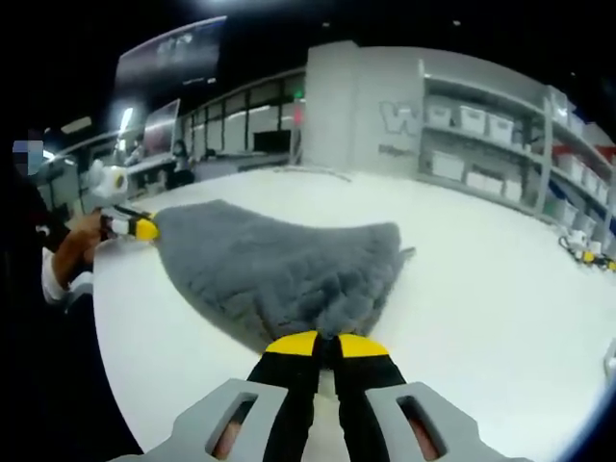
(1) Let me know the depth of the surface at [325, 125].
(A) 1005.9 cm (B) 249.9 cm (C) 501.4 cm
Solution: B
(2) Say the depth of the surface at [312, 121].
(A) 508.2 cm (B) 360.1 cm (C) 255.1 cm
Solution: C
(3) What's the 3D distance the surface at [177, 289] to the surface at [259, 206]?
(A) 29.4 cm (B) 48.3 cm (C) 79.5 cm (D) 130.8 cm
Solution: A
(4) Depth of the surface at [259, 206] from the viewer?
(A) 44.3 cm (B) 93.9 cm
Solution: A
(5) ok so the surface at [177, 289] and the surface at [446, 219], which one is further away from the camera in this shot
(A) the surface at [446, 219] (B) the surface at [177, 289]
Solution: A
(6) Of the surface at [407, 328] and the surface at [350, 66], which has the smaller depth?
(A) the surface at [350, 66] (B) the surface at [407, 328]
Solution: B
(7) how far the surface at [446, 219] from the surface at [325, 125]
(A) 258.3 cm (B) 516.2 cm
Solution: A
